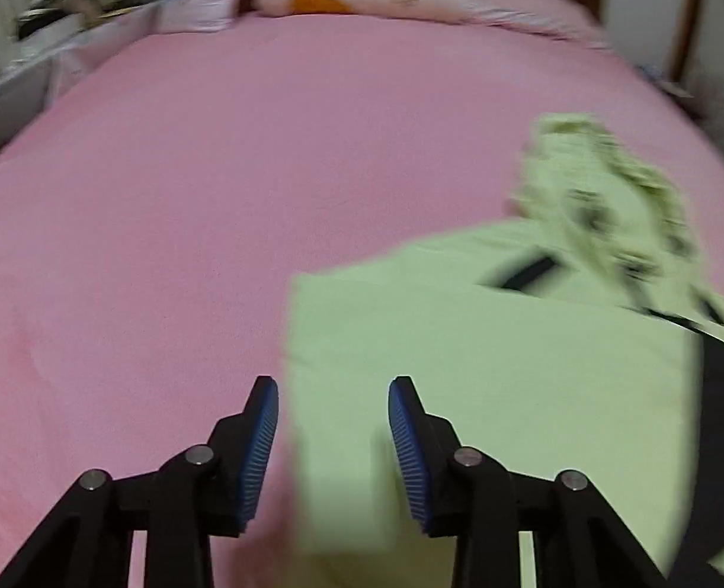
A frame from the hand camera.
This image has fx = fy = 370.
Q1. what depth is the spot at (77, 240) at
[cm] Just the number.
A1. 26.0

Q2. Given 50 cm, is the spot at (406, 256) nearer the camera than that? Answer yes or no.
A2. Yes

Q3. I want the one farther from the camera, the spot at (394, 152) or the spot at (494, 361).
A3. spot at (394, 152)

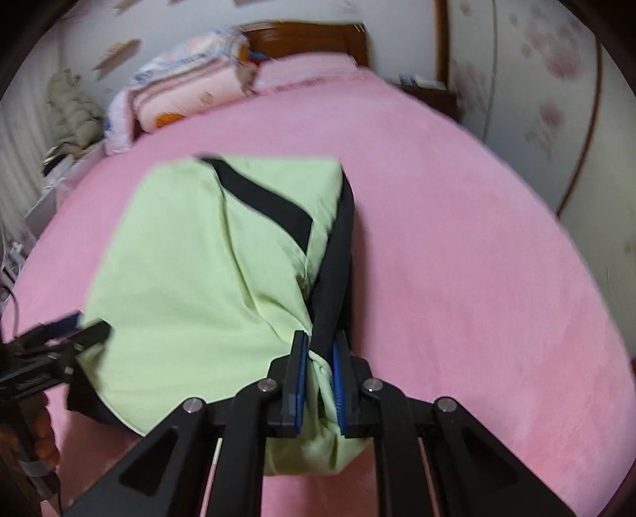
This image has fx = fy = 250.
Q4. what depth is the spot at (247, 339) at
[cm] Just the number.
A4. 14.2

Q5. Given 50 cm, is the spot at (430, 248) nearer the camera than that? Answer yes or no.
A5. Yes

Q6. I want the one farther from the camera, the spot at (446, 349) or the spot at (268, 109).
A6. spot at (268, 109)

